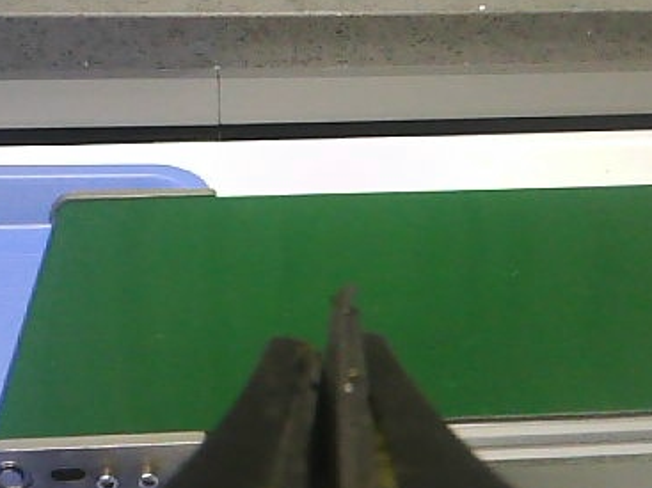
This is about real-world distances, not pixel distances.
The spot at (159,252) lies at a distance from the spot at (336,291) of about 3 inches.
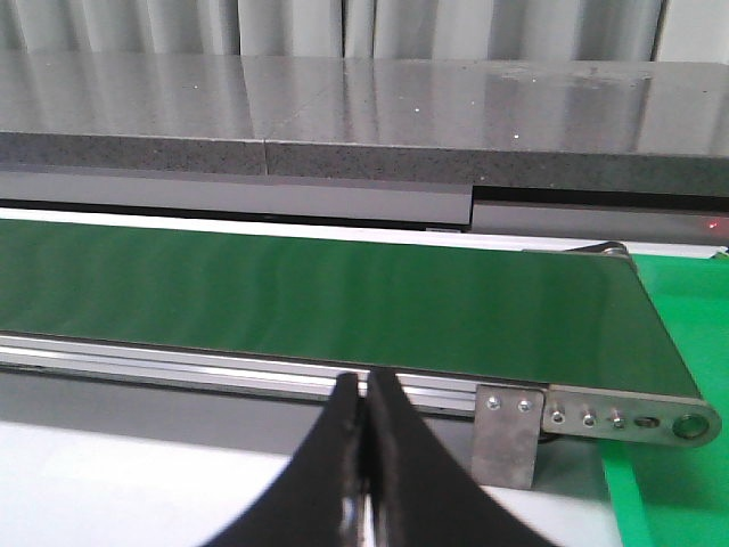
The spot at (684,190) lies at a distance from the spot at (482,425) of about 15 inches.
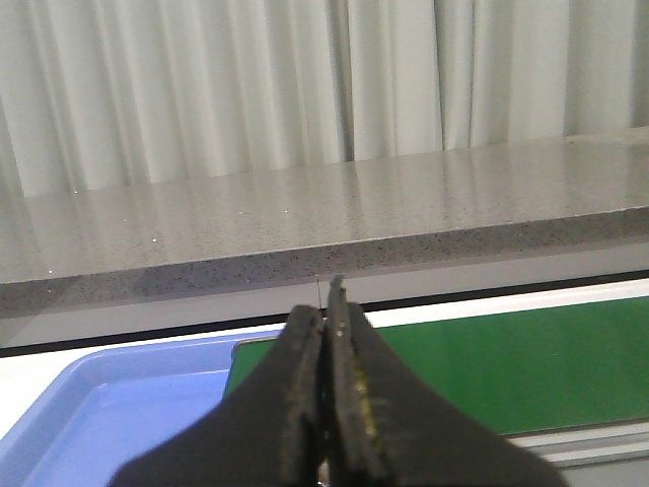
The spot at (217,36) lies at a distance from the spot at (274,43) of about 5 inches.
